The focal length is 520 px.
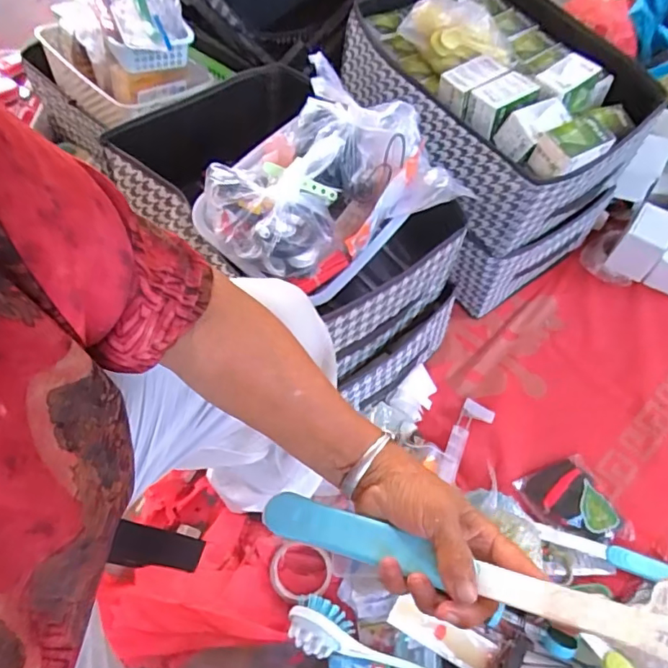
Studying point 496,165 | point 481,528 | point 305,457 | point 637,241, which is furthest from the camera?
point 637,241

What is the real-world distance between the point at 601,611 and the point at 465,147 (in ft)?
2.013

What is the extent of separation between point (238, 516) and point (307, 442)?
483 millimetres

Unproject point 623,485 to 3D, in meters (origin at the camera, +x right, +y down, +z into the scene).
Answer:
(0.461, 0.242, 0.807)

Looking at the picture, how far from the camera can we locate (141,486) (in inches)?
17.03

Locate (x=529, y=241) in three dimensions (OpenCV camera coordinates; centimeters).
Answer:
(30.0, -13.8, 81.8)

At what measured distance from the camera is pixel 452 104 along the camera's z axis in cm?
74.4

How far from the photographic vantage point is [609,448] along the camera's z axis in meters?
0.834

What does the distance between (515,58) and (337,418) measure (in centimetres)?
74.6

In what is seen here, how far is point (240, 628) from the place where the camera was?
25.94 inches

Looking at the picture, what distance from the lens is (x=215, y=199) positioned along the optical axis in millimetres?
631

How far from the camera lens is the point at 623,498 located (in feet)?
2.631

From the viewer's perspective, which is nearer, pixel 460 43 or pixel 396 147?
pixel 396 147

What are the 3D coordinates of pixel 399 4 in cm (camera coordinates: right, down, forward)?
(10.4, -51.7, 88.5)

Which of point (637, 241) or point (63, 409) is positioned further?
point (637, 241)

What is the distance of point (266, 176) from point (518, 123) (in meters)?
0.325

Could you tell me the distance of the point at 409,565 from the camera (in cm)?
31.1

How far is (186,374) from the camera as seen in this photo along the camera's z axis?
1.280ft

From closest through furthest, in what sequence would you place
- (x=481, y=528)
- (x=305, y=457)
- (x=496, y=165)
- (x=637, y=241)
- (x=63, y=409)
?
(x=63, y=409), (x=481, y=528), (x=305, y=457), (x=496, y=165), (x=637, y=241)

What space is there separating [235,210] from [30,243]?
424 mm

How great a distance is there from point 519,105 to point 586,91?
111 millimetres

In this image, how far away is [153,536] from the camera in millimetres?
436

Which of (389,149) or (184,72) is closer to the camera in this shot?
(389,149)
